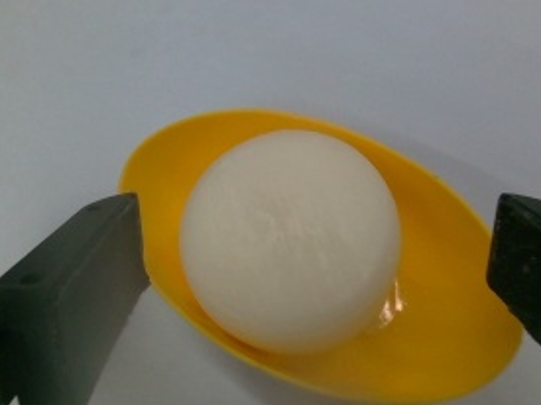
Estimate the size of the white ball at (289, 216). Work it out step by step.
Real size ≈ 6.6 cm
Edge pixels: (289, 130), (289, 352)
Size in pixels = 352 - 130 = 222 px
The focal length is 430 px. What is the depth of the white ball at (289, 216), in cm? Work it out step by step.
Depth = focal length · real size / size in pixels = 430 · 6.6 / 222 = 12.8 cm
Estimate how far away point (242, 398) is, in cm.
16.3
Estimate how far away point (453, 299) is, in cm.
13.1
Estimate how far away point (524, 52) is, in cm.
20.1
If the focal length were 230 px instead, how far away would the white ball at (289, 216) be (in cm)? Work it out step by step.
Depth = focal length · real size / size in pixels = 230 · 6.6 / 222 = 6.8 cm
